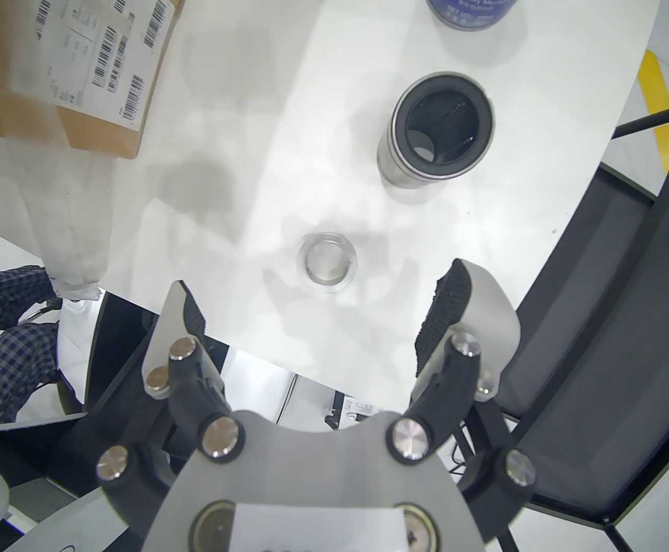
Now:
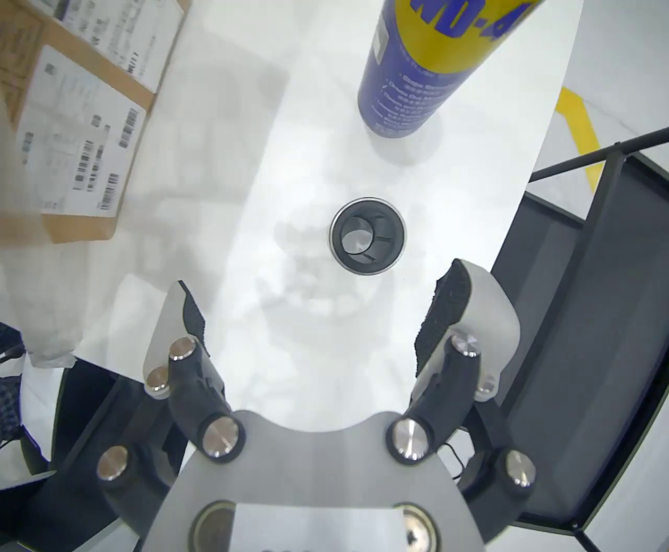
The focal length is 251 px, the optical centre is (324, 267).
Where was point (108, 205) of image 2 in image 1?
[131, 115]
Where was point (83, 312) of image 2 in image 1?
[108, 240]
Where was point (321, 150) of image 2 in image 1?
[375, 48]
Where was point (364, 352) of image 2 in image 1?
[410, 299]
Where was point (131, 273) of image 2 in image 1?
[156, 198]
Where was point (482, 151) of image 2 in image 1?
[574, 58]
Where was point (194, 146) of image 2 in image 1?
[225, 47]
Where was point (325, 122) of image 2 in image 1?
[380, 13]
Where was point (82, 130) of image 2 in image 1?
[104, 12]
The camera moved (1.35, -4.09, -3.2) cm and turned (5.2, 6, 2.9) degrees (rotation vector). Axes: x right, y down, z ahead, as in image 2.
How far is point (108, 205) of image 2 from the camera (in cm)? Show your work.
Same point in image 1: (131, 115)
Lens distortion: too large to triangulate
Depth by eye ≈ 21.0 cm
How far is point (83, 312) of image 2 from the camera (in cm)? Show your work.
Same point in image 1: (108, 240)
Lens distortion: too large to triangulate
Depth by eye ≈ 24.5 cm
